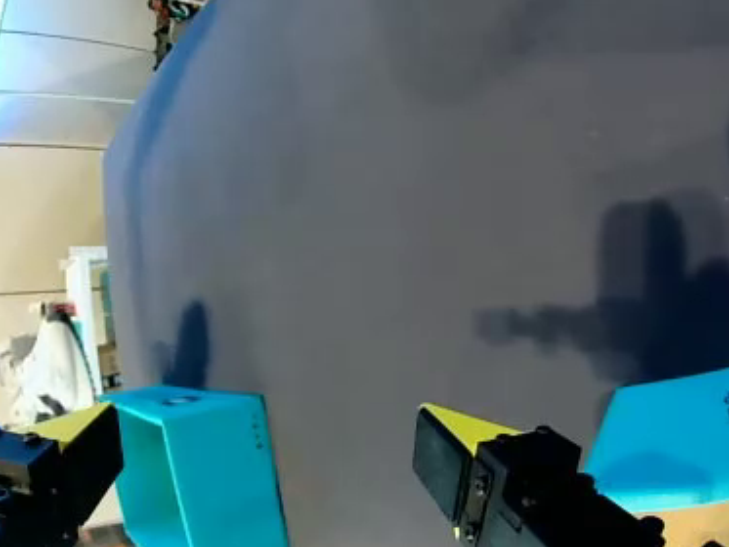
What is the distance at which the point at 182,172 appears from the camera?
63.0cm

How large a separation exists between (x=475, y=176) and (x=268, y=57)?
1.052 feet

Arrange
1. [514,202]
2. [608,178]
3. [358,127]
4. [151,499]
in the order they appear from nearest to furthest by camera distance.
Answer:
1. [608,178]
2. [514,202]
3. [358,127]
4. [151,499]

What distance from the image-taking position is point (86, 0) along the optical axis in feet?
6.057

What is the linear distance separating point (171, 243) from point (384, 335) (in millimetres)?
474

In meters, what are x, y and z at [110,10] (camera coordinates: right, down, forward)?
(-1.621, -1.820, 1.992)

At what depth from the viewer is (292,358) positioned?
46.5 centimetres

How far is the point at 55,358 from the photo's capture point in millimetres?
399

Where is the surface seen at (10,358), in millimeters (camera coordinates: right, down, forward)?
(-1563, 421, 1333)

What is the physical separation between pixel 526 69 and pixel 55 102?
2.456 metres

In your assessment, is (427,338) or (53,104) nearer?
(427,338)

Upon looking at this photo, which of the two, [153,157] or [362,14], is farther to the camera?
[153,157]

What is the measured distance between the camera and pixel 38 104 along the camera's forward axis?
1.609 metres

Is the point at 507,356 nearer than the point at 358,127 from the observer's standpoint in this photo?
Yes

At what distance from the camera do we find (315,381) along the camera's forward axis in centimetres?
44.1

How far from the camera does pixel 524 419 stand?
0.951 feet

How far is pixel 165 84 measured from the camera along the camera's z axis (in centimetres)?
67.2

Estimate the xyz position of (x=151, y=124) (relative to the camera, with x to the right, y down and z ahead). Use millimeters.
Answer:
(-422, -308, 719)

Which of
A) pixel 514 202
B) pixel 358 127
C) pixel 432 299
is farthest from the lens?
pixel 358 127

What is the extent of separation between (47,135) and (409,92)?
2254mm

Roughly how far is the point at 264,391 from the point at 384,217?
0.918 feet

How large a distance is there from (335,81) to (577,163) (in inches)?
10.16

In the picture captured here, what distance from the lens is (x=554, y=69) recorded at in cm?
25.6
